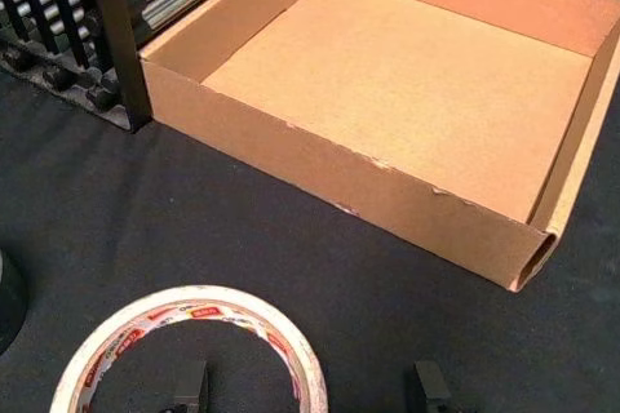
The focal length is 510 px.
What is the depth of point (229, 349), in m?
0.19
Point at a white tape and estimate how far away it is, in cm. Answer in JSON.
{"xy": [216, 303], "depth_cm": 19.8}
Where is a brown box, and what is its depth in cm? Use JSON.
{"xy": [420, 81], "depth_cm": 29.5}
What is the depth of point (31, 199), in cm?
23.5
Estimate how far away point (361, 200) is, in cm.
22.4
